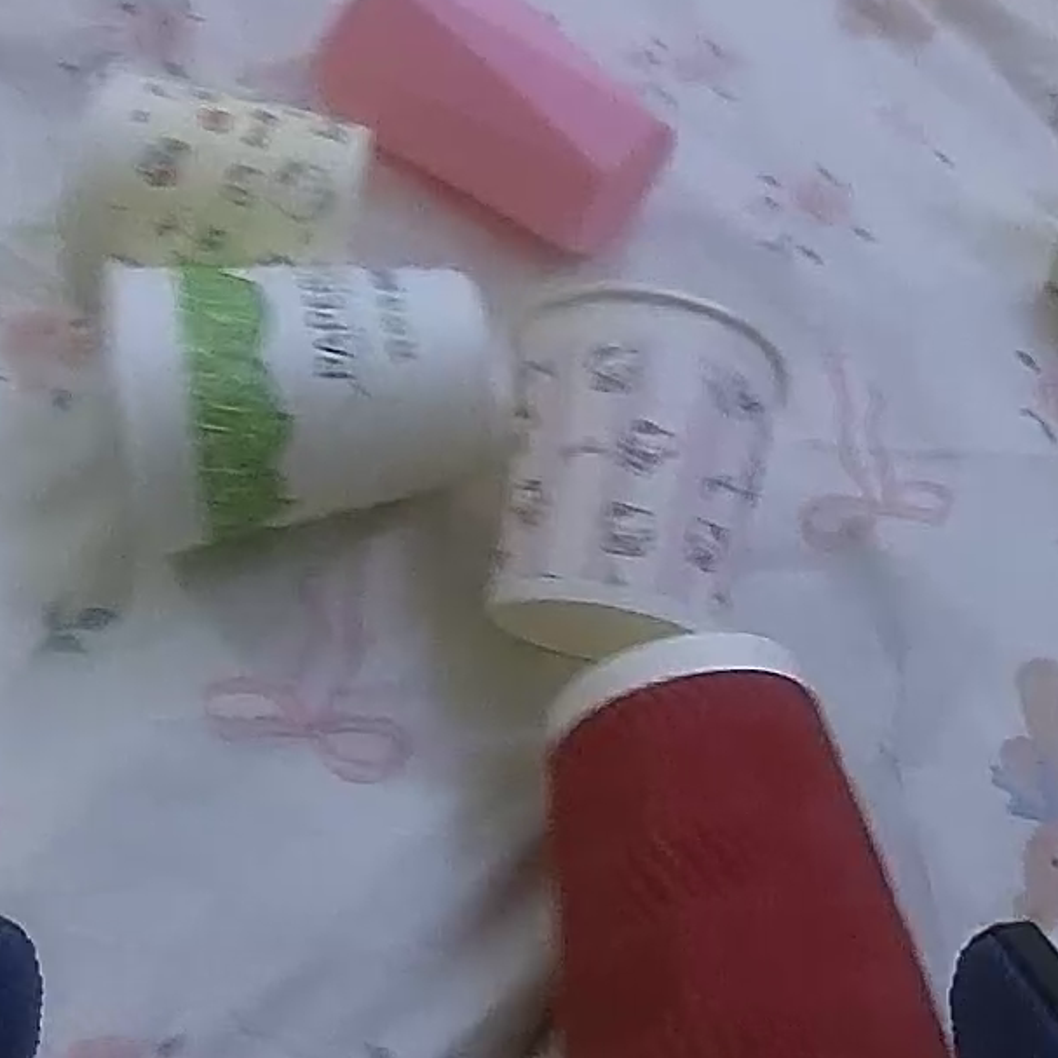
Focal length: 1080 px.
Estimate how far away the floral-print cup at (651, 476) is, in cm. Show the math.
Actual size: about 5.4 cm
Endpoints: (513, 460), (757, 489)
Apparent size = sqrt((757 - 513)^2 + (489 - 460)^2) = 246 px
Distance = focal length * actual size / apparent size = 1080 * 5.4 / 246 = 23.7 cm
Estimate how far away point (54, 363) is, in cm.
27.6
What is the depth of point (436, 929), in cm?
23.2
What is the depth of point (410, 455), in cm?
23.4
